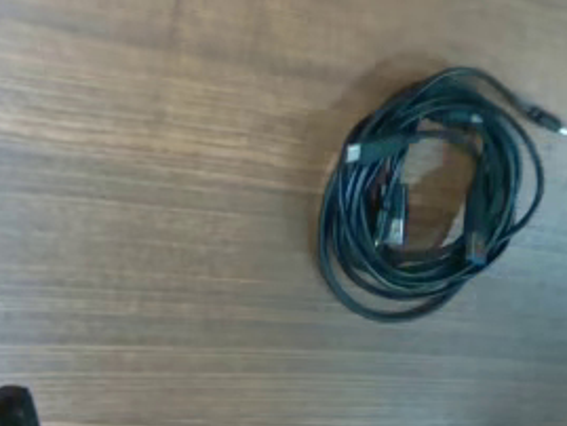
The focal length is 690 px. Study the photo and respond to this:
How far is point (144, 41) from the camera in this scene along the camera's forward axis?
11.62 inches

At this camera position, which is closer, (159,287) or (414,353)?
(159,287)

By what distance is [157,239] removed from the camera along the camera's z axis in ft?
1.030

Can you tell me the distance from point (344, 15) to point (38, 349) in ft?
0.654

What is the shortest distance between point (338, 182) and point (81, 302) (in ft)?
0.405

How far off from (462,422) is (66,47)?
0.275m

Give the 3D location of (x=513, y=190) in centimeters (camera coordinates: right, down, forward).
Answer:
(11.2, -1.1, 32.1)

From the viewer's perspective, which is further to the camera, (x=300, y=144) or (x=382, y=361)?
(x=382, y=361)

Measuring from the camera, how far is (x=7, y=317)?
307 millimetres

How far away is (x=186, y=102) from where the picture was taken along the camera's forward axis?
0.304 meters

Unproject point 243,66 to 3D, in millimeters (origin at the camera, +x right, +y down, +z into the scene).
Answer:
(-17, -65, 306)

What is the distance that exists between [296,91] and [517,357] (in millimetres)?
194

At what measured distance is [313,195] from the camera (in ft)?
1.071

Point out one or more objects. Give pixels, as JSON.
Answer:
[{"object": "cables", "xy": [426, 190]}]

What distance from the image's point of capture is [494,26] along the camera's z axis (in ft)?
1.081

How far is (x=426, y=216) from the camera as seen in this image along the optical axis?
0.342 m

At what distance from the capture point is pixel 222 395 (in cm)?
33.6
